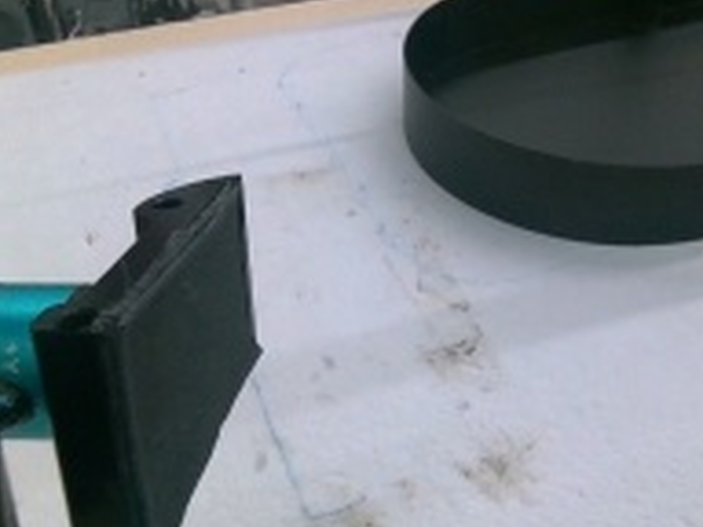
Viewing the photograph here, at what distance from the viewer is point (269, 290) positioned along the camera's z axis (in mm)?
241

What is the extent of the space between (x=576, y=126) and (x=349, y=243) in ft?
0.36

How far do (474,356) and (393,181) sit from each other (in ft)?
0.28

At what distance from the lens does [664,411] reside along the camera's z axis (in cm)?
19.5

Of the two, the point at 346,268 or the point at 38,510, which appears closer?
the point at 38,510

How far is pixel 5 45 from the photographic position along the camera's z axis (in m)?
1.34

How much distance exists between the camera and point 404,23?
38.2 cm

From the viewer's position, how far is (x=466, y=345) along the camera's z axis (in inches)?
8.55

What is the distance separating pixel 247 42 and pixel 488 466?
251mm

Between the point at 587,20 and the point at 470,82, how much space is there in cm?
7.6

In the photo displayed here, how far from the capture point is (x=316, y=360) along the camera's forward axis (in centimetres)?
21.8

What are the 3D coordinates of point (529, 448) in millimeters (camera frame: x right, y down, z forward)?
(43, 44, 190)

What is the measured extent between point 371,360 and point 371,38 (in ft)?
0.67

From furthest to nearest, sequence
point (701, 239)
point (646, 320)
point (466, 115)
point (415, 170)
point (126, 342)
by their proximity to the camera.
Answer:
point (466, 115), point (415, 170), point (701, 239), point (646, 320), point (126, 342)

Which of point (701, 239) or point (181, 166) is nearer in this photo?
point (701, 239)

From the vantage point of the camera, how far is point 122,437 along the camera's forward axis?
0.08m

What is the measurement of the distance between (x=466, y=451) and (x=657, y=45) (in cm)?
24.0

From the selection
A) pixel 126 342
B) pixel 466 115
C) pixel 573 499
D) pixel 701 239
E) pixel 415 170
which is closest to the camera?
pixel 126 342

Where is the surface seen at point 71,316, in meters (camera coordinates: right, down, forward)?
(-0.026, 0.005, 0.077)

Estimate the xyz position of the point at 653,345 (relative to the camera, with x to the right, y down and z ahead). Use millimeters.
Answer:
(83, 23, 211)

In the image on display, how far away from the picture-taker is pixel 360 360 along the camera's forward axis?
0.710ft

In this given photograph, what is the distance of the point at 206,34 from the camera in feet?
1.29

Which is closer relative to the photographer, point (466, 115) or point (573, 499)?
point (573, 499)
